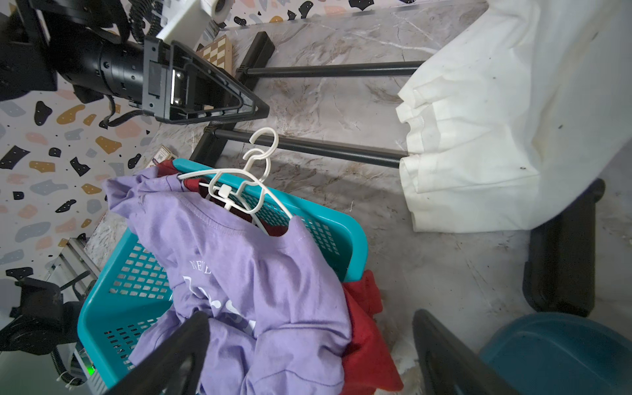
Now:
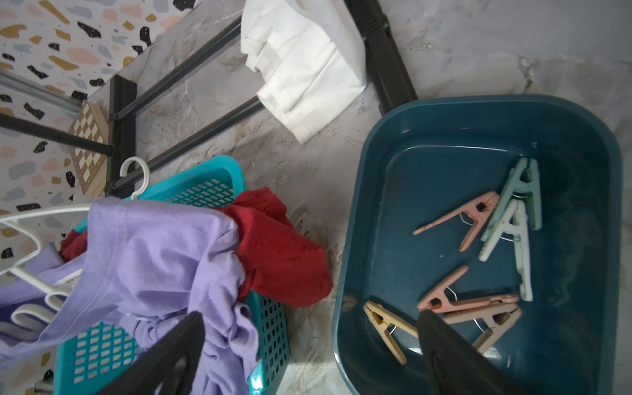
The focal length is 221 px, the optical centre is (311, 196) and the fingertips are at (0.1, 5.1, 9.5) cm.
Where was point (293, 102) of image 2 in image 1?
[432, 189]
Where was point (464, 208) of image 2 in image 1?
out of view
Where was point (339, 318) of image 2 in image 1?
out of view
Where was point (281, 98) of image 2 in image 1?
[424, 179]
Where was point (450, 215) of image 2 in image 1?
out of view
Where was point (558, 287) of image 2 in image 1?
out of view
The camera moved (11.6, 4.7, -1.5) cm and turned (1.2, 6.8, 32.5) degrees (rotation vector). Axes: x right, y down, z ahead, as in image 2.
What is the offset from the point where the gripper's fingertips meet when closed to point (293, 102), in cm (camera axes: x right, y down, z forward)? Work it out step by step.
Same point in image 1: (432, 189)
Lens distortion: small
Corrected for the turn = (432, 189) rotated by (-1.2, -6.8, -32.5) degrees = (381, 140)
Disparity in x = 381 - 293 = 88 px
Pixels from centre = 381 - 311 = 70 px
Depth = (focal length · move right - pixels from centre · move ahead) / disparity = (221 · 11.6 - 70 · (-1.5)) / 88 = (2563.6 - (-105)) / 88 = 2668.6 / 88 = 30.3 cm
Right of the camera ≈ -2.5 cm
Down from the camera ≈ -11.9 cm
From the fingertips = (right, down, depth) - fingertips = (-2.5, -11.9, 30.3) - (0.1, 5.1, 9.5) = (-2.6, -17.0, 20.8) cm
Between the fingers? no
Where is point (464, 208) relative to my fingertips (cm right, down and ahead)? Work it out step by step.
Same point in image 1: out of view, so can't triangulate
Estimated depth ≈ 21.1 cm
Right of the camera = (x - centre x) · depth / focal length = (464 - 311) · 21.1 / 221 = 14.6 cm
Down from the camera = (y - centre y) · depth / focal length = (208 - 196) · 21.1 / 221 = 1.1 cm
From the fingertips = (right, down, depth) - fingertips = (14.6, 1.1, 21.1) - (0.1, 5.1, 9.5) = (14.5, -4.0, 11.6) cm
Between the fingers? no
